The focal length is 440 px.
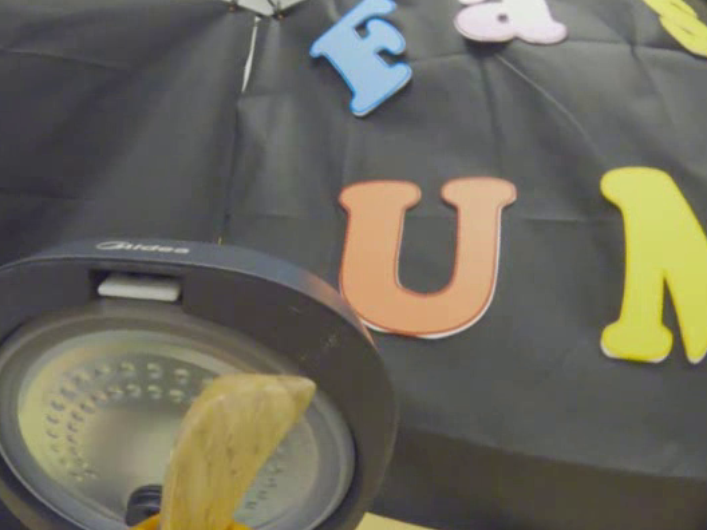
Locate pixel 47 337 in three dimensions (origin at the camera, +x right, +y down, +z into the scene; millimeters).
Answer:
(-107, 26, 128)

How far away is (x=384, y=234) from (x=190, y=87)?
674 mm

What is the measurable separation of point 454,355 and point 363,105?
0.611 m

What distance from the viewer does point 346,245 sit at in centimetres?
87.5

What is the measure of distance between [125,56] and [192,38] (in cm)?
22.4

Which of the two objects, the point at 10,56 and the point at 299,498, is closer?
the point at 299,498

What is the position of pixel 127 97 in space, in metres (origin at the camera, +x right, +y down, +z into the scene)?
(-0.483, -0.490, 0.907)

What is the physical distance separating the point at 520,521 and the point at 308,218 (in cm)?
76.4

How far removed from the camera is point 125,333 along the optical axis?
134mm

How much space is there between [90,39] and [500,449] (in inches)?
51.73

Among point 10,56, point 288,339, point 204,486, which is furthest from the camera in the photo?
point 10,56

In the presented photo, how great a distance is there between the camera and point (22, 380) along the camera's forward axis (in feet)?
0.434

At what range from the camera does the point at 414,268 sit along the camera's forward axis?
31.22 inches

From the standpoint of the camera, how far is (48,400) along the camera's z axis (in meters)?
0.140

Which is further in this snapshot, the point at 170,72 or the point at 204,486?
the point at 170,72

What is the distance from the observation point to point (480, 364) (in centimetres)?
68.5

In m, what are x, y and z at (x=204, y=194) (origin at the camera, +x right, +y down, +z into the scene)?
(-0.344, -0.201, 1.021)

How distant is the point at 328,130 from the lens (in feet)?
3.174

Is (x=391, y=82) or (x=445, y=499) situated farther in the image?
(x=391, y=82)

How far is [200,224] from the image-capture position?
3.272ft

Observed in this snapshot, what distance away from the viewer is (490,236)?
28.77 inches

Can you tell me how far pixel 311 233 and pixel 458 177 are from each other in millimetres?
336

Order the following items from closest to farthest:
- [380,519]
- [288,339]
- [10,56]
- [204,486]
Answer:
[204,486]
[288,339]
[380,519]
[10,56]
